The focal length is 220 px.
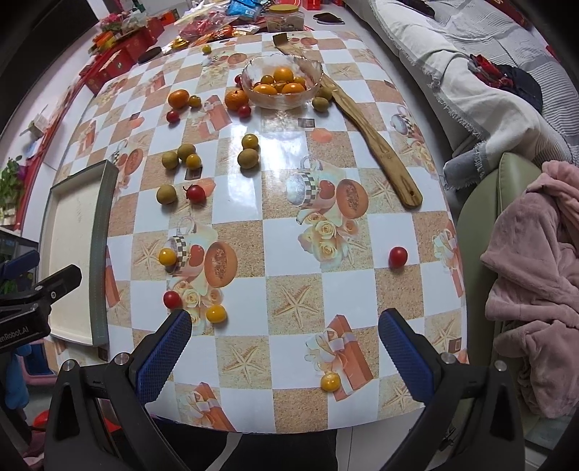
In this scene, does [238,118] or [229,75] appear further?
[229,75]

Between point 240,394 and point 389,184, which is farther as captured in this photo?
point 389,184

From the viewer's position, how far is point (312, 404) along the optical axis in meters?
0.21

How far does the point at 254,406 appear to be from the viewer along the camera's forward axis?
0.21 m

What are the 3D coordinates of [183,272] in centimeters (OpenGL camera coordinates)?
(-12.3, -3.1, -25.2)

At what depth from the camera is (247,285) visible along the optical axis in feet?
0.81

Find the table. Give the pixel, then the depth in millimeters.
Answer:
(290, 225), 259 millimeters

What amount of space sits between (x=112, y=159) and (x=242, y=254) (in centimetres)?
32.7

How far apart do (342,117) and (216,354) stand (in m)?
0.37

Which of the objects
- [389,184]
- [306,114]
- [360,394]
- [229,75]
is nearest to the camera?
[360,394]

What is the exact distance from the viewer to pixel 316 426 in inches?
7.94

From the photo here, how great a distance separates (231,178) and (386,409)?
35.9cm

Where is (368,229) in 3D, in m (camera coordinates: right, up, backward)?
(0.102, 0.022, -0.254)

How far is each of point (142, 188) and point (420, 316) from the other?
42.2 cm

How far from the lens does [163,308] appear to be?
244mm

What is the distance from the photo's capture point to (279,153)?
28.1cm

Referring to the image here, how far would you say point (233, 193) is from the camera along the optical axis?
271mm

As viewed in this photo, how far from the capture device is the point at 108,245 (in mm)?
265

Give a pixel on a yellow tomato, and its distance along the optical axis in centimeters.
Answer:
(330, 381), 20.3 centimeters

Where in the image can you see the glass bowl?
[282,78]
